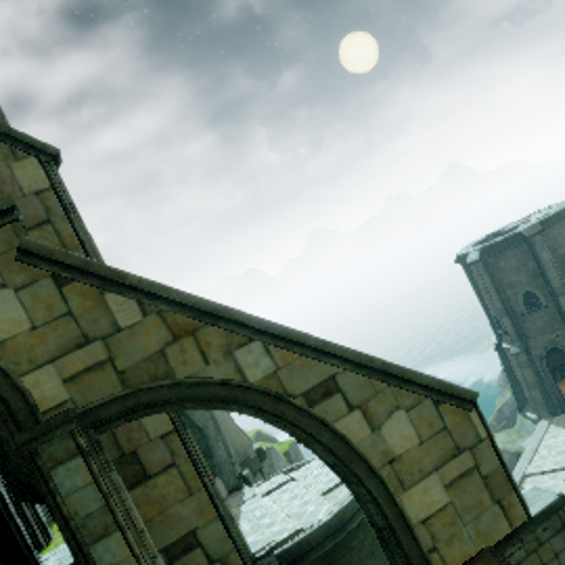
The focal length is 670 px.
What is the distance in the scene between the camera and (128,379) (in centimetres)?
946

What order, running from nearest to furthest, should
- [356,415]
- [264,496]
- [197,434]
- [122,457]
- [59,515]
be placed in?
[59,515]
[356,415]
[122,457]
[264,496]
[197,434]

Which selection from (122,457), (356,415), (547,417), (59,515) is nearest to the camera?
(59,515)

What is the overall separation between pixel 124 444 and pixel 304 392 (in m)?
4.98

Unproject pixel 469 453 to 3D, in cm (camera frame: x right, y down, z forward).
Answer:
(307, 278, 1063)

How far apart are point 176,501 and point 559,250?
87.5 feet

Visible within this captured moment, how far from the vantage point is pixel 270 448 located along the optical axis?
26.7m

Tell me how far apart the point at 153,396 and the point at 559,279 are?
2855cm

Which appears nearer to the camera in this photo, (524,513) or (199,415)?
(524,513)

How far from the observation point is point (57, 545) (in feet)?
80.1

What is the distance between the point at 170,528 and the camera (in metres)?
13.4

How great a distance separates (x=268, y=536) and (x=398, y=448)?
584 centimetres

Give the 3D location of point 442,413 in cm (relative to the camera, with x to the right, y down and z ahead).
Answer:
(262, 212, 1060)

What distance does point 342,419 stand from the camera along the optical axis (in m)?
10.2

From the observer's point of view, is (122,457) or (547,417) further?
(547,417)

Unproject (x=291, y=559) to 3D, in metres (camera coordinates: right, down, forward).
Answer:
(0.26, 5.81, 13.99)

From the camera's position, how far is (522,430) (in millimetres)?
37440

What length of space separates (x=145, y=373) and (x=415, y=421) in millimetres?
4219

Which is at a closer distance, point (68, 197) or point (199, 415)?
point (68, 197)

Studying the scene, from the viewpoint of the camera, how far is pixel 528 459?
31.0m

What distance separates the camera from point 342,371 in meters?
10.3

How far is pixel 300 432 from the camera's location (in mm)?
10099

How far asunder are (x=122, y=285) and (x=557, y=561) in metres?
8.32
